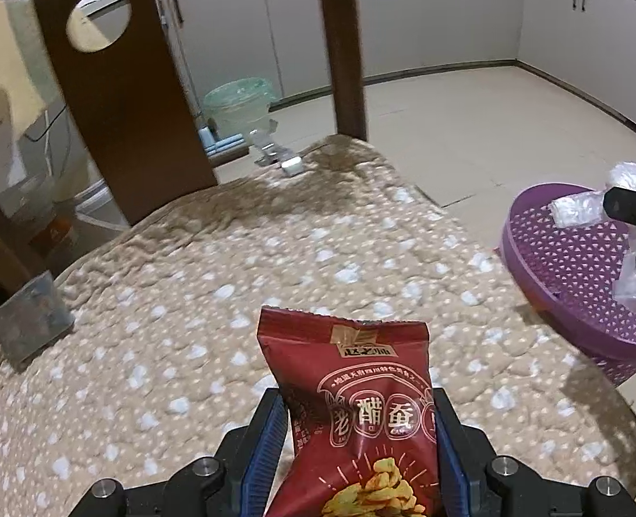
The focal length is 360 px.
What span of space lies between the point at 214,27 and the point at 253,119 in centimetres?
43.7

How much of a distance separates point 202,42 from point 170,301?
130.4 centimetres

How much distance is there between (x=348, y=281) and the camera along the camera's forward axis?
0.821ft

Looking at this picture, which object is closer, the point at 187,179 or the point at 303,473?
the point at 303,473

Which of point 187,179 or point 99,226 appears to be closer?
point 187,179

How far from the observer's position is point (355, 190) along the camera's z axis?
326mm

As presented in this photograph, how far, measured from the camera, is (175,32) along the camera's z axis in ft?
3.574

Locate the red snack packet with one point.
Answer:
[357,430]

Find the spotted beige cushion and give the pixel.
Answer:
(171, 325)

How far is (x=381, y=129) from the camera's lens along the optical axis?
1285mm

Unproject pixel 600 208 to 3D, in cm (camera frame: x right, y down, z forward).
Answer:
(16.0, -3.5, 15.8)

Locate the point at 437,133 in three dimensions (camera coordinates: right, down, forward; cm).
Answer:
(43.2, -47.7, 123.3)

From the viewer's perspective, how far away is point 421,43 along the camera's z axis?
60.71 inches

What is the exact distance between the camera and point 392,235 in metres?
0.274

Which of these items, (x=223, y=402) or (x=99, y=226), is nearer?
(x=223, y=402)

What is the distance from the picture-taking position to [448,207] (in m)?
0.949

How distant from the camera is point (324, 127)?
1333 mm

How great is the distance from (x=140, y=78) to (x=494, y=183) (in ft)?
3.402

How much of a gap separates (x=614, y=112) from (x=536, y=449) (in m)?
2.073
